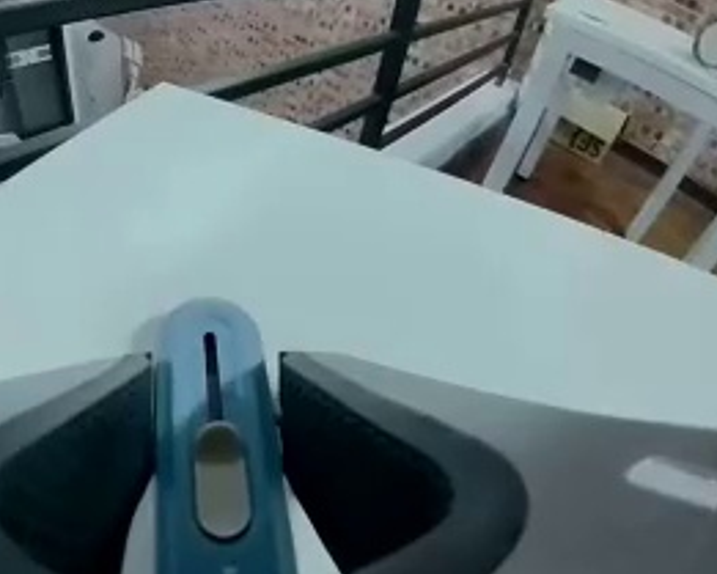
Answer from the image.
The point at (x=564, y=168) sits 2.02 meters from the camera.
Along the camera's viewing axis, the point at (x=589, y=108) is 1.95 meters out.
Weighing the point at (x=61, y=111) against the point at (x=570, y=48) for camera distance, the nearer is the point at (x=570, y=48).
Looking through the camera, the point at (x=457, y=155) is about 1.80 meters away.
